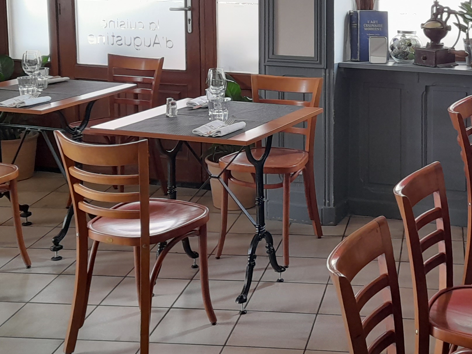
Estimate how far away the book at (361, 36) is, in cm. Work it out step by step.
Opposite edges: (367, 9), (367, 61)
Actual span ≈ 28.1 cm
Apparent span = 61 - 9 = 52 px
Focal length ≈ 850 px
Distance = focal length × actual span / apparent span = 850 × 28.1 / 52 = 459.3 cm
